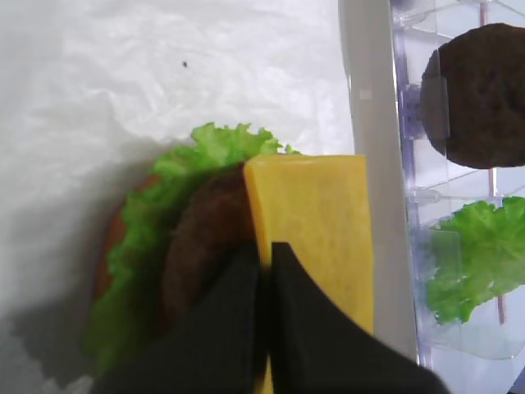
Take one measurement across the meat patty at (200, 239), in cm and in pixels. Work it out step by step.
Real size ≈ 1.9 cm
Endpoints: (179, 220), (224, 261)
Size in pixels = √((224 - 179)² + (261 - 220)²) = 61 px
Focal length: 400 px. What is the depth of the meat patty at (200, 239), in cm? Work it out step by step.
Distance = focal length · real size / size in pixels = 400 · 1.9 / 61 = 12.5 cm
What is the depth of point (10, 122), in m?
0.12
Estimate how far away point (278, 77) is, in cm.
19.6
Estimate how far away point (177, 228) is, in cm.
12.1
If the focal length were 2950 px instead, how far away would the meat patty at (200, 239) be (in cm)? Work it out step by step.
Distance = focal length · real size / size in pixels = 2950 · 1.9 / 61 = 91.9 cm
